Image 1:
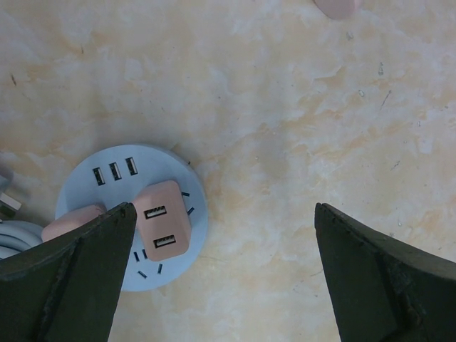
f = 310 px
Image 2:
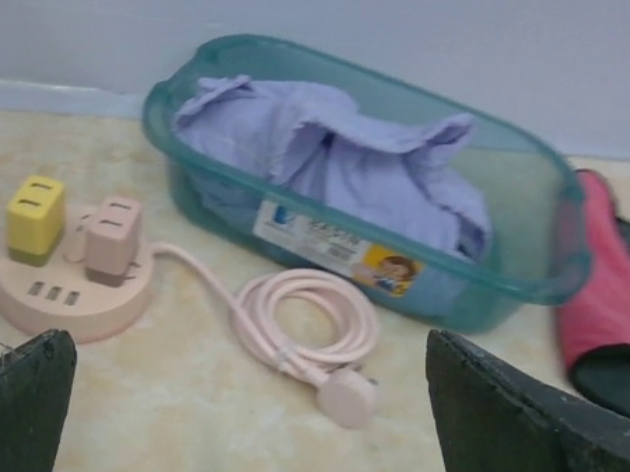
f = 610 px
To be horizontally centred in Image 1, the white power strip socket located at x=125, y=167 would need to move right.
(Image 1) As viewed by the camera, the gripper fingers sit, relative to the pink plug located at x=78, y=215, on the right.
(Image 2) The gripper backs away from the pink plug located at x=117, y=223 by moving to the right.
